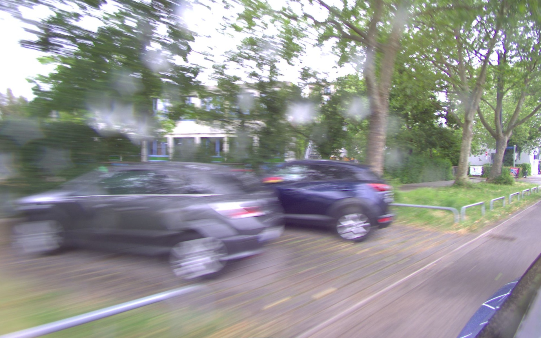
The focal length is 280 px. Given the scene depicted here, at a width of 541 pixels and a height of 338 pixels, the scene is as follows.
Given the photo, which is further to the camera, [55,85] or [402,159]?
[402,159]

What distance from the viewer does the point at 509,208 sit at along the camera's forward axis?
10040 millimetres

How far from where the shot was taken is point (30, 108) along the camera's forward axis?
7079mm

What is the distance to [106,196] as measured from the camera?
383 cm

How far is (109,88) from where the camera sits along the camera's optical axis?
19.9 ft

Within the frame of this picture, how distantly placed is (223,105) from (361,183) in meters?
8.69

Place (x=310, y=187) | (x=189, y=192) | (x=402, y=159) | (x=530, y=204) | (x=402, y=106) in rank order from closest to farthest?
(x=189, y=192) < (x=310, y=187) < (x=530, y=204) < (x=402, y=159) < (x=402, y=106)

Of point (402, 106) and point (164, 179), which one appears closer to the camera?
point (164, 179)

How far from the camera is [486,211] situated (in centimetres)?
858

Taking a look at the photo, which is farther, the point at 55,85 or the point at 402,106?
the point at 402,106

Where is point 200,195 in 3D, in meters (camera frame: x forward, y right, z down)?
(3.49, -0.83, 0.36)

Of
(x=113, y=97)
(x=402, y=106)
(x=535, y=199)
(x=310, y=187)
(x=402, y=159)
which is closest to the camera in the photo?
(x=310, y=187)

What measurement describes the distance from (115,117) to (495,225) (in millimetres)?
11897

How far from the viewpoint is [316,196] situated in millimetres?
5513

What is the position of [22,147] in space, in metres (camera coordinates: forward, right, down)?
(6.41, -5.59, -0.40)

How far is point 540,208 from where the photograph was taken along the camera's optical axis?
10864 mm

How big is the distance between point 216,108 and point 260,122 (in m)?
1.88

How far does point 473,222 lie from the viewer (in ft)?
23.6

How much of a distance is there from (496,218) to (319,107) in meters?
10.00

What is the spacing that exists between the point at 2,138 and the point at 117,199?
4.80 metres

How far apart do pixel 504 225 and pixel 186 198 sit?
844 centimetres

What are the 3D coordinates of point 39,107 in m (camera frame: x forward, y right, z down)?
(7.15, -5.81, -1.44)

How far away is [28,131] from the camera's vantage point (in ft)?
21.4
